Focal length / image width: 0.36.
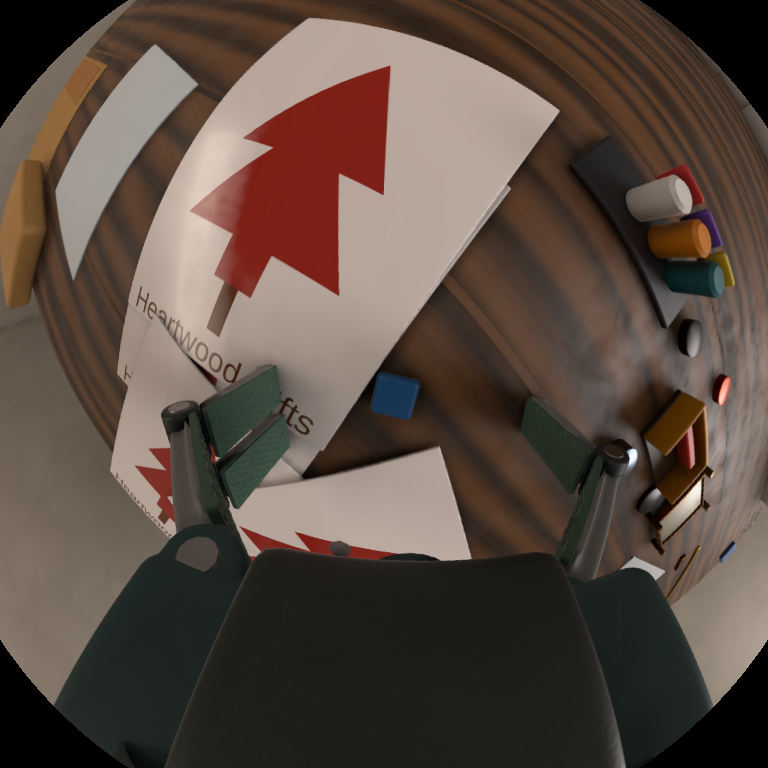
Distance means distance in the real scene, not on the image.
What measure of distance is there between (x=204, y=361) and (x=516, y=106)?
0.917 feet

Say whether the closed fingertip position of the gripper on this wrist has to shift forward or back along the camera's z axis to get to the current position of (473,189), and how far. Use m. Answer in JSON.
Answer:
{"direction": "back", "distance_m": 0.051}

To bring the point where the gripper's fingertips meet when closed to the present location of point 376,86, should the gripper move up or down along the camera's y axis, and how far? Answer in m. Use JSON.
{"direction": "up", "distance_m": 0.206}

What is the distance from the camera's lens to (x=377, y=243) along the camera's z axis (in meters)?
0.140

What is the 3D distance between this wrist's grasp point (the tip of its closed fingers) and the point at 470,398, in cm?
4.4

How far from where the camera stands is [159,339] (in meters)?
0.168

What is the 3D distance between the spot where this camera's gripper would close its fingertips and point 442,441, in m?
0.035

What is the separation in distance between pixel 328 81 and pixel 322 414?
23.2 centimetres

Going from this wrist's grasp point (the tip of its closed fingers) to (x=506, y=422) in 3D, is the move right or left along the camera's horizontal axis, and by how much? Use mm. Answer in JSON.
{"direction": "right", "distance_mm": 70}

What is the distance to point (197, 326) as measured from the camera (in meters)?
0.165

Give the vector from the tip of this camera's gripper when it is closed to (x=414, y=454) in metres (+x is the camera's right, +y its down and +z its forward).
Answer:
(0.008, 0.029, 0.004)

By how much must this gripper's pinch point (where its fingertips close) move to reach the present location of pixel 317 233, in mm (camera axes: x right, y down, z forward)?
(-50, -104, -34)

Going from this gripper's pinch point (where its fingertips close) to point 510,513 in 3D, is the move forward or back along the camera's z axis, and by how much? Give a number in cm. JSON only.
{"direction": "forward", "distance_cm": 2.3}

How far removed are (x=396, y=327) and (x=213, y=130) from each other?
207 millimetres

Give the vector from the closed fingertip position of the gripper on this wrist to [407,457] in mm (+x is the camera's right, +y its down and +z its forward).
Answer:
(4, 31, 4)

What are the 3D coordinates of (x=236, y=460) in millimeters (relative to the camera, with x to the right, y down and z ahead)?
(-76, 39, 126)

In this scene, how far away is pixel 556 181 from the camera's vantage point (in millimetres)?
118

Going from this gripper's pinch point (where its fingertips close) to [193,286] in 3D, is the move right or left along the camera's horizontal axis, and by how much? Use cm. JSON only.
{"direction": "left", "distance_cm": 14.6}

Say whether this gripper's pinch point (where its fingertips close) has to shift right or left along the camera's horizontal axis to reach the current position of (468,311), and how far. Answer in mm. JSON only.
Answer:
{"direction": "right", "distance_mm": 37}

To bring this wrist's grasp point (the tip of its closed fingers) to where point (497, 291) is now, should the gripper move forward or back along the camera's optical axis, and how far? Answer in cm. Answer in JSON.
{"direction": "back", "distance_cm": 2.7}
